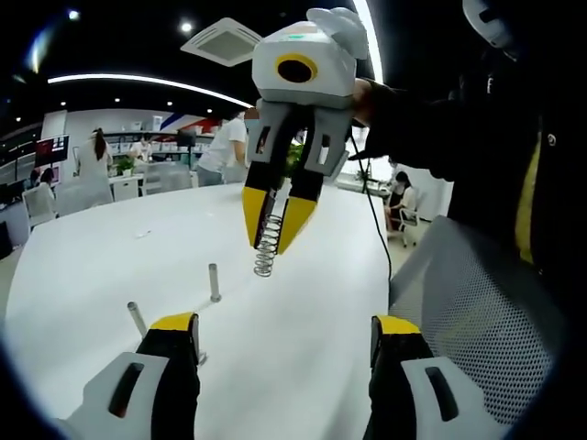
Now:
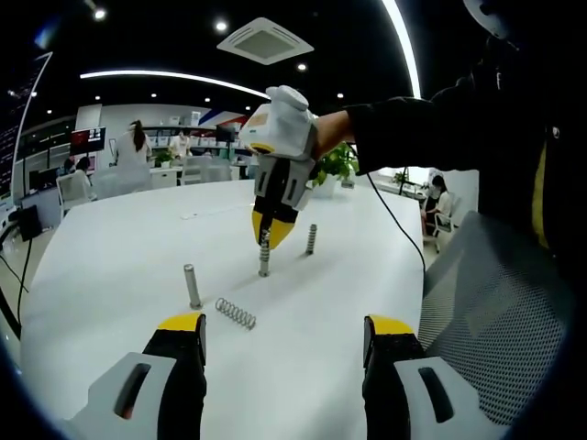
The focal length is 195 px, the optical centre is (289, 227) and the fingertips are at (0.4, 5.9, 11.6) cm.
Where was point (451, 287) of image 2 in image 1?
[419, 298]
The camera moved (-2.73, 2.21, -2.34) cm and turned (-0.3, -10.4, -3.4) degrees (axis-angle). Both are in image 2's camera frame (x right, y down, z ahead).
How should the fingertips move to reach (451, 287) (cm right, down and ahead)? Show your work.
Same point in image 1: (419, 298)
Lens distortion: large, but it has little effect on this depth
Without the rotation = (419, 298) rotated by (0.3, 10.4, 3.4) degrees = (472, 318)
Shift in y = 318 - 287 = 31 px
Pixels from centre = 318 - 227 = 91 px
Depth = (focal length × move down - pixels from centre × move ahead) / shift = (195 × 2.21 - 91 × (-2.34)) / 31 = (430.95 - (-212.94)) / 31 = 643.89 / 31 = 20.8 cm
Right of the camera ≈ 24.7 cm
Down from the camera ≈ 9.1 cm
From the fingertips = (right, down, depth) - fingertips = (24.7, 9.1, 20.8) - (0.4, 5.9, 11.6) = (24.3, 3.2, 9.2) cm
Is that point where the fingertips would close? no
